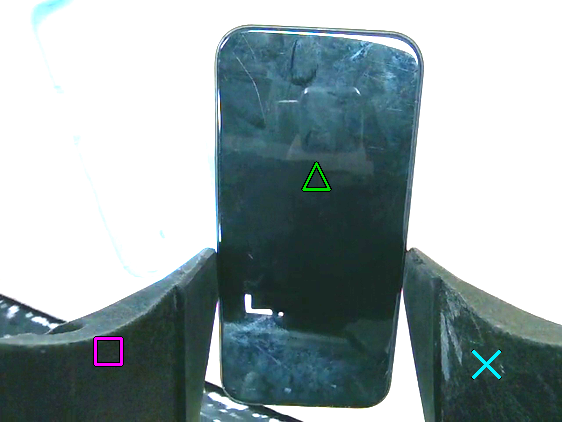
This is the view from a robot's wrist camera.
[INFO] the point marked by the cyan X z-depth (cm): 7.2
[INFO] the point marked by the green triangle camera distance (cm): 13.4
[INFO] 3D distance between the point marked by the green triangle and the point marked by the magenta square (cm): 8.6
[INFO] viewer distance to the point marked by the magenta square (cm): 6.9
